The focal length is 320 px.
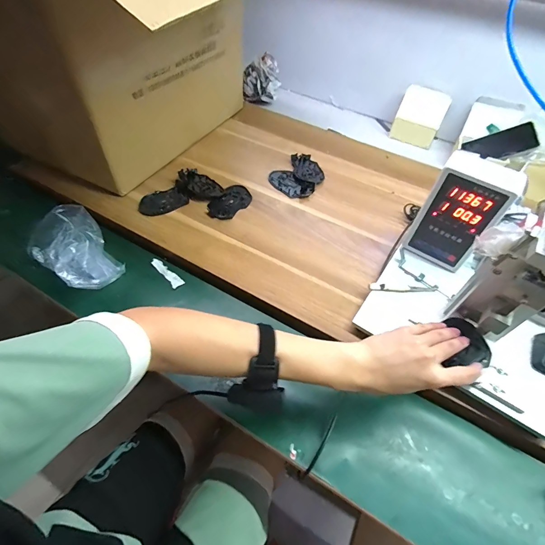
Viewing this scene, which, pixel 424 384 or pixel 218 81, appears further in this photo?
pixel 218 81

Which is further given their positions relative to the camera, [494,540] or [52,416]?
[494,540]

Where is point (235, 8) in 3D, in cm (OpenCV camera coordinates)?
(-8.3, -59.4, 71.6)

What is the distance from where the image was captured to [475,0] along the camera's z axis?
0.82 meters

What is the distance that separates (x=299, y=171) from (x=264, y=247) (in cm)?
26.2

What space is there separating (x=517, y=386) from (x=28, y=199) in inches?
38.58

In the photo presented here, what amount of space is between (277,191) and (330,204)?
124 millimetres

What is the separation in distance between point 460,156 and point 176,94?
1.872 feet

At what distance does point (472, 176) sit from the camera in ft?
1.55

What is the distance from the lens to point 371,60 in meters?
1.01

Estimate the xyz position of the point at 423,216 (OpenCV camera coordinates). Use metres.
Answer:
(0.260, -0.097, 0.548)

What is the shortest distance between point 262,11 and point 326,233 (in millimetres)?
660

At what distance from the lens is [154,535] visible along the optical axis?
508mm

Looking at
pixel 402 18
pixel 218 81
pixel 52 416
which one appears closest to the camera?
pixel 52 416

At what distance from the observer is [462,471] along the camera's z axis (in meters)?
0.43

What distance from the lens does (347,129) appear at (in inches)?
41.11

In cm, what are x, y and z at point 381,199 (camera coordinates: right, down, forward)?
(25.3, -16.9, 74.0)

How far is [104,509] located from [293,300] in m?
0.46

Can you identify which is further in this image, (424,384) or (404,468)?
(404,468)

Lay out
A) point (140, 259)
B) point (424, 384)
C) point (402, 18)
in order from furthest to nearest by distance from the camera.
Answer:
1. point (402, 18)
2. point (140, 259)
3. point (424, 384)

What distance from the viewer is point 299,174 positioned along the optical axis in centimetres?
77.0

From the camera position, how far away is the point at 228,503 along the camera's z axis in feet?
1.68

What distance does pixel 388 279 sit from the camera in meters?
0.56
